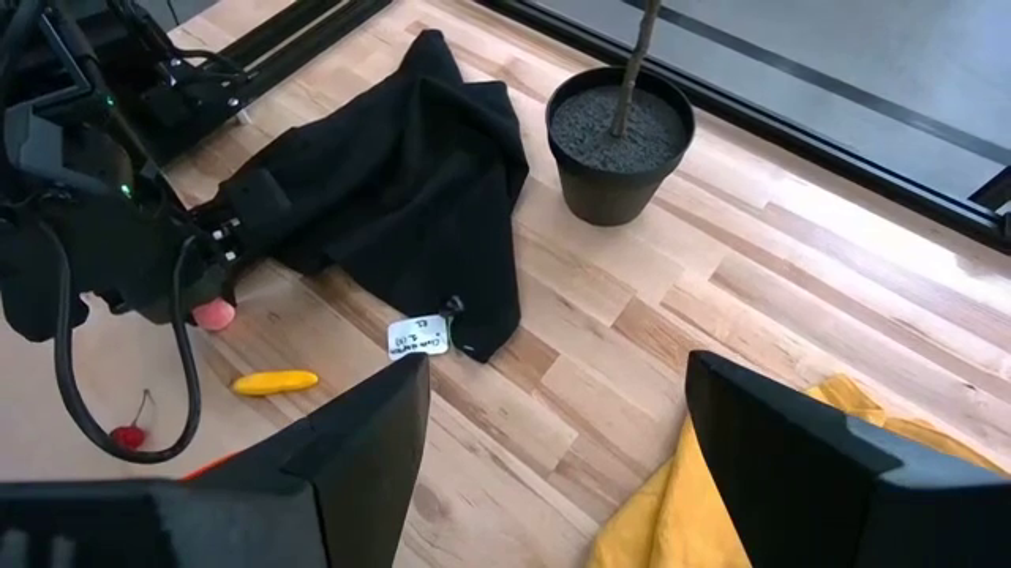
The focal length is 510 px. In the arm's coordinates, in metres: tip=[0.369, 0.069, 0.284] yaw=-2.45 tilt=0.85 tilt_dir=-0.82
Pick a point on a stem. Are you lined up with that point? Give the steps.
Stem: pixel (643, 32)
Going straight down, the gripper lands at: (559, 504)
Offset right in the picture ≈ 0.068 m
Offset up in the picture ≈ 0.281 m
Picture right, in the arm's axes = (cos(yaw), sin(yaw)) = (cos(-2.45), sin(-2.45)) = (-0.770, -0.638)
Picture up, in the arm's axes = (-sin(yaw), cos(yaw)) = (0.638, -0.770)
Move = offset right × picture right + offset up × picture up = 0.068 × (-0.770, -0.638) + 0.281 × (0.638, -0.770) = (0.127, -0.260) m
Target = tip + move = (0.369, 0.069) + (0.127, -0.260) = (0.496, -0.191) m
Distance to move = √(0.127² + (-0.260)²) = 0.289 m
Lined up (within 0.02 m)? 0.289 ≥ 0.02, so no
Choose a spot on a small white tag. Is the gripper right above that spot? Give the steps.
Small white tag: pixel (419, 333)
Going straight down, the gripper lands at: (559, 504)
Offset right in the picture ≈ -0.113 m
Offset up in the picture ≈ 0.134 m
Picture right, in the arm's axes = (cos(yaw), sin(yaw)) = (cos(-2.45), sin(-2.45)) = (-0.770, -0.638)
Picture up, in the arm's axes = (-sin(yaw), cos(yaw)) = (0.638, -0.770)
Move = offset right × picture right + offset up × picture up = -0.113 × (-0.770, -0.638) + 0.134 × (0.638, -0.770) = (0.173, -0.031) m
Target = tip + move = (0.369, 0.069) + (0.173, -0.031) = (0.542, 0.038) m
Distance to move = √(0.173² + (-0.031)²) = 0.176 m
Lined up (within 0.02 m)? 0.176 ≥ 0.02, so no
